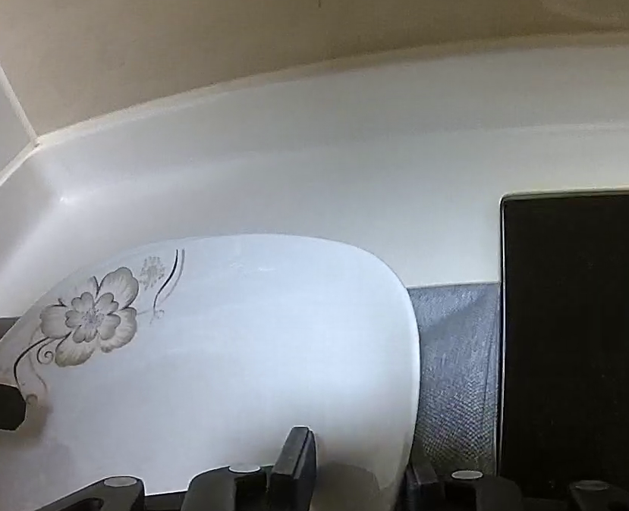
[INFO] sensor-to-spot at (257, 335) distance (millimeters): 189
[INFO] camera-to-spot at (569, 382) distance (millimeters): 185
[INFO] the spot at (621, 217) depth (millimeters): 240
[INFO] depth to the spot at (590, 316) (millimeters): 205
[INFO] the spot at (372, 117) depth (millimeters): 292
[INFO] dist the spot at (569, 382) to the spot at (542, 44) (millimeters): 164
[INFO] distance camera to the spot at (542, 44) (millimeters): 249
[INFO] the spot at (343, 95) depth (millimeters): 293
